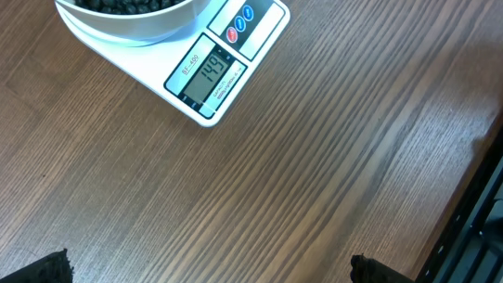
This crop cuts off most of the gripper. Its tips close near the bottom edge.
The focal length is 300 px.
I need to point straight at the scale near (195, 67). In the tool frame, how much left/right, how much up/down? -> You'd move 2.2 centimetres to the left and 2.9 centimetres up.
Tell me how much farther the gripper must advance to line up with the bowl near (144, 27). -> Estimated 15.9 centimetres.
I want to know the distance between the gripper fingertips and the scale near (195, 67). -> Estimated at 22.9 centimetres.
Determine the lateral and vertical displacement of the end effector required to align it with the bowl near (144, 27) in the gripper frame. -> Aligning the claw with the bowl near (144, 27) in gripper coordinates takes 5.1 centimetres to the left and 6.6 centimetres up.
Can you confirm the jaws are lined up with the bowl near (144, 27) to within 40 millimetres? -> No
